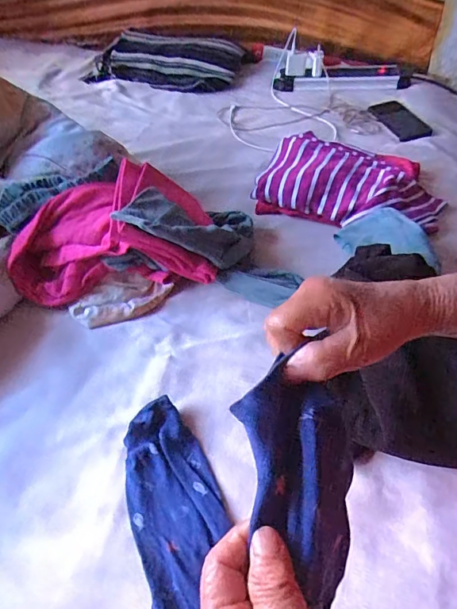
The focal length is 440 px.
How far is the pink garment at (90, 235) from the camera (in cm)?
66.1
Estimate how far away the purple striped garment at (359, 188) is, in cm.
78.5
